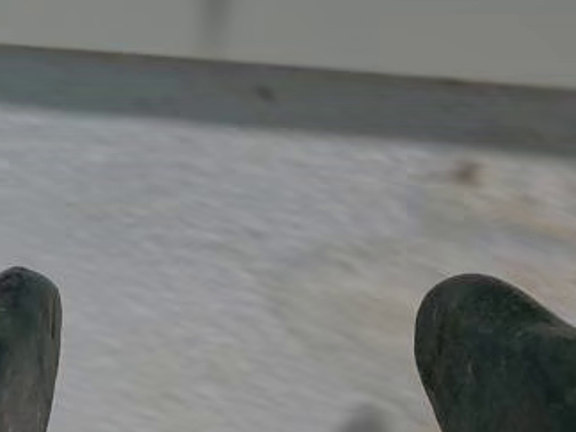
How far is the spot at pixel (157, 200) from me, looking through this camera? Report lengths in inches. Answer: 5 inches
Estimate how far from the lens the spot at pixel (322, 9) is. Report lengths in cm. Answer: 10 centimeters
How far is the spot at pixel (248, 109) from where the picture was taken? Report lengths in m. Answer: 0.12 meters
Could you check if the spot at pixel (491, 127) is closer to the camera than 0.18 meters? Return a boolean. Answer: true
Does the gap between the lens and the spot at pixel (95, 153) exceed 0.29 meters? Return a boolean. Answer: false
